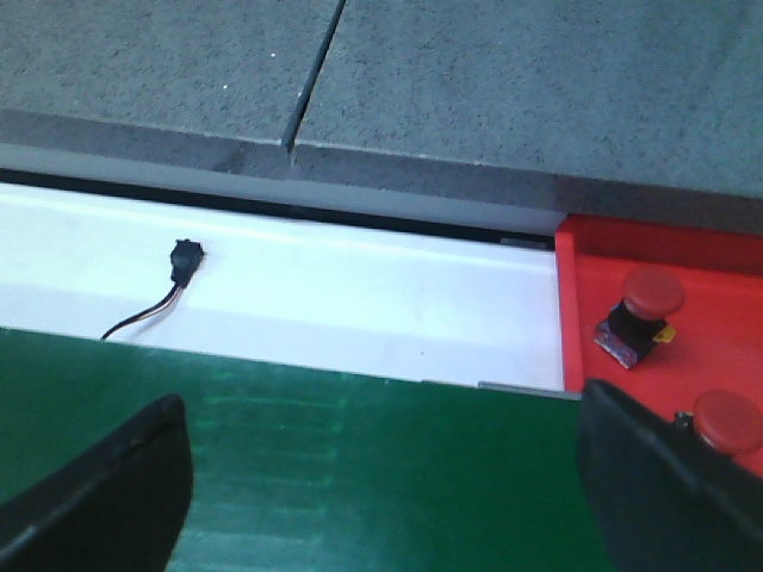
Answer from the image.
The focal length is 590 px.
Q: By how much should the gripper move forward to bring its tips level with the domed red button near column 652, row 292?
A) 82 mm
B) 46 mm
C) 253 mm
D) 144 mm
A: C
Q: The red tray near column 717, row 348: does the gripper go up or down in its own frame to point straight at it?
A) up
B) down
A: B
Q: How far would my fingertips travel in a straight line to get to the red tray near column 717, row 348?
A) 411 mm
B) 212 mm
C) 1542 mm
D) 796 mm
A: A
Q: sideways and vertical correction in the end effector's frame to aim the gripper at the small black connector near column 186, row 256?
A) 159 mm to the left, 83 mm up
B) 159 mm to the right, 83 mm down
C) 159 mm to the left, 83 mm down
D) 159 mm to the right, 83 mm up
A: C
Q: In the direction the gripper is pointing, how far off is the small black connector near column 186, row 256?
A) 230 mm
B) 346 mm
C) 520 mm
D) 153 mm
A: B
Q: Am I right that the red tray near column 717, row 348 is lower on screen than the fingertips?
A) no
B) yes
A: A
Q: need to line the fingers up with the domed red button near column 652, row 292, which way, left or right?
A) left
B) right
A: B
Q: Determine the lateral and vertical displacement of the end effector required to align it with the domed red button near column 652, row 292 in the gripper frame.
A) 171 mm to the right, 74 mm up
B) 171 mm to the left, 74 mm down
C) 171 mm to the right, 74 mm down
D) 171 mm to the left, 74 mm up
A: C
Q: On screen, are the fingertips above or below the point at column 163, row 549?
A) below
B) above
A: B
